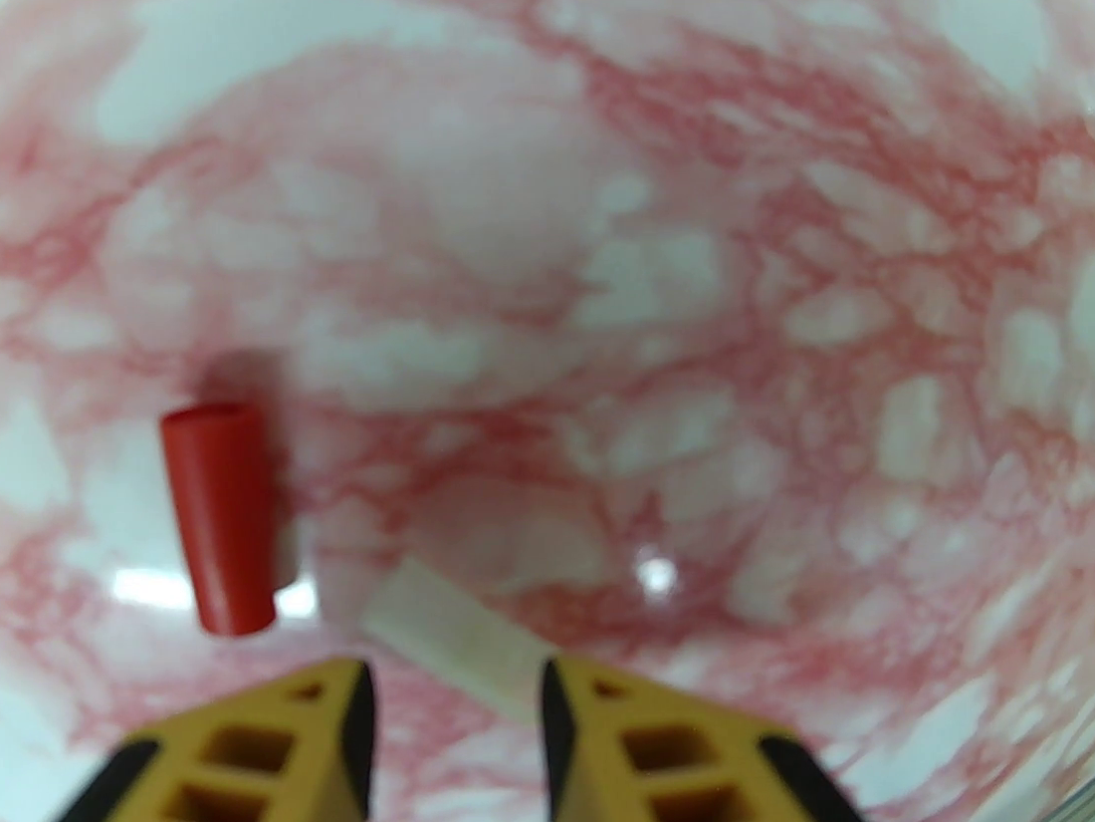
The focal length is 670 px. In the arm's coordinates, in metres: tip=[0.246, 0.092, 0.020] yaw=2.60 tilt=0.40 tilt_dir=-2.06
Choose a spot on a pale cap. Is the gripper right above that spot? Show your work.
Pale cap: at (449, 646)
Going straight down, the gripper lands at: (475, 625)
Gap right in the picture ≈ -0.005 m
Gap up in the picture ≈ -0.004 m
Picture right, in the arm's axes = (cos(yaw), sin(yaw)) = (cos(2.60), sin(2.60)) = (-0.857, 0.516)
Picture up, in the arm's axes = (-sin(yaw), cos(yaw)) = (-0.516, -0.857)
Move = gap right × picture right + gap up × picture up = -0.005 × (-0.857, 0.516) + (-0.004) × (-0.516, -0.857) = (0.006, 0.001) m
Goal = tip + move = (0.246, 0.092) + (0.006, 0.001) = (0.252, 0.093) m
Distance to move = √(0.006² + 0.001²) = 0.006 m
Lined up (within 0.02 m)? 0.006 < 0.02, so yes
